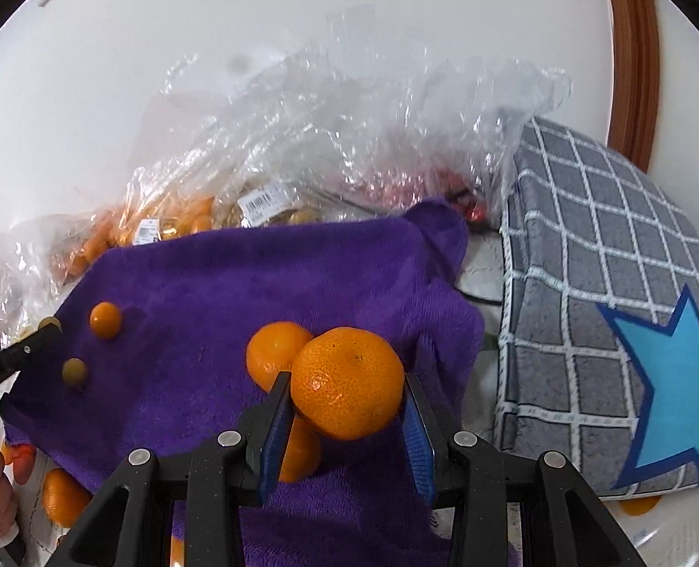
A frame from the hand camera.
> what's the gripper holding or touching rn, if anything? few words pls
a round orange citrus fruit
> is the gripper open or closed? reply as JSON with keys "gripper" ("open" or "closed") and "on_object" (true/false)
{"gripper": "closed", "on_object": true}
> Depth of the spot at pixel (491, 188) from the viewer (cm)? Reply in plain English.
The depth of the spot at pixel (491, 188) is 20.1 cm.
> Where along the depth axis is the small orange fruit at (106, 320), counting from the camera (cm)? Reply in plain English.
The distance from the camera to the small orange fruit at (106, 320) is 19.4 cm.
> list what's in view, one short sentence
There's a black gripper, several orange fruits, a purple cloth, clear plastic bags of produce, a grey checked cloth and a blue star shape.
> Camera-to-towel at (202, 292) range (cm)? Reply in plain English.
The towel at (202, 292) has a depth from the camera of 23.2 cm.
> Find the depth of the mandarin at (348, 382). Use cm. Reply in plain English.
The camera sees the mandarin at (348, 382) at a depth of 10.0 cm.
